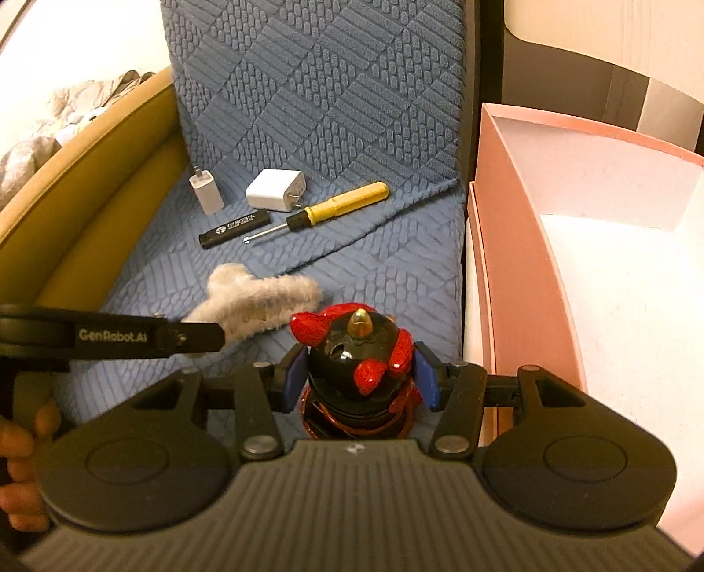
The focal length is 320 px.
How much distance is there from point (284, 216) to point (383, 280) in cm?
14.7

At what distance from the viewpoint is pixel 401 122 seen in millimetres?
310

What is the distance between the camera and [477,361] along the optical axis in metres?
0.217

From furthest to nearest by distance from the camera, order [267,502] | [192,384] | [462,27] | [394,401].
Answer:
1. [462,27]
2. [394,401]
3. [192,384]
4. [267,502]

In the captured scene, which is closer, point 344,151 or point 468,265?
point 468,265

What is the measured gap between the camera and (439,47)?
0.245 m

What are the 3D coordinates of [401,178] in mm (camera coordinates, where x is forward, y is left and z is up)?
(352, -49, 104)

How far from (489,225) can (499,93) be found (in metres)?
0.130

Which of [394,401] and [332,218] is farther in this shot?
[332,218]

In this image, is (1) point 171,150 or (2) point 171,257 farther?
(1) point 171,150

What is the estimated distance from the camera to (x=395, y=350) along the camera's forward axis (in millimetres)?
125

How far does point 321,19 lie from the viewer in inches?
9.84

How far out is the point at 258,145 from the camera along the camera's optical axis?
36.2 cm

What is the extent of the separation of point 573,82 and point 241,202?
0.399 metres

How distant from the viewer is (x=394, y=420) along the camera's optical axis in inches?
5.44

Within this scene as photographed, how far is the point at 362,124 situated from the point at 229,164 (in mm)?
179

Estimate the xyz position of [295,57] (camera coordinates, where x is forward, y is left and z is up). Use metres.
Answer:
(0.284, 0.066, 0.226)

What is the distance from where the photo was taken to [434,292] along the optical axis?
0.850 ft

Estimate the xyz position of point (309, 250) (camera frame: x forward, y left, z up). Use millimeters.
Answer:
(303, 45, 20)

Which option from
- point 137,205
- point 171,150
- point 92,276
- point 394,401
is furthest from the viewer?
point 171,150

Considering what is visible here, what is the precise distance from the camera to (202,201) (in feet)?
1.178

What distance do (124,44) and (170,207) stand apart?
78.4cm

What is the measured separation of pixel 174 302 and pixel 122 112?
0.793ft
